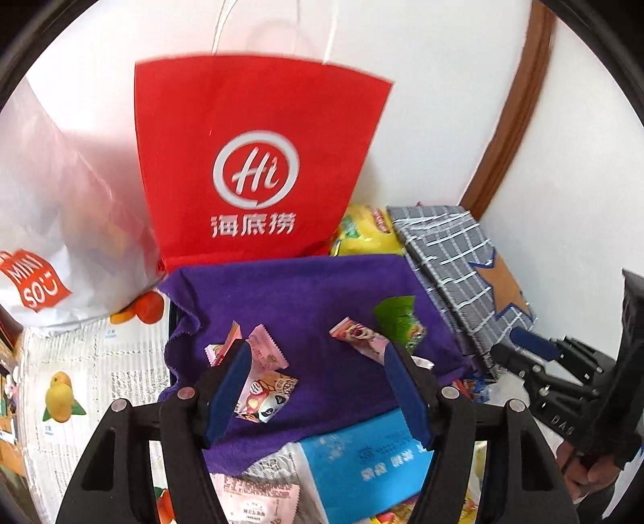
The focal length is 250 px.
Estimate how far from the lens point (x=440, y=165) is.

About 46.3cm.

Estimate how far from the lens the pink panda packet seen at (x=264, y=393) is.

About 18.5cm.

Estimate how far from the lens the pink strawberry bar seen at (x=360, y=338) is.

About 27.2cm.

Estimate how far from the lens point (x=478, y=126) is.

About 40.0cm.

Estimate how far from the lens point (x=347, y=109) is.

About 19.0cm.

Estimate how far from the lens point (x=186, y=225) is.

About 23.5cm.

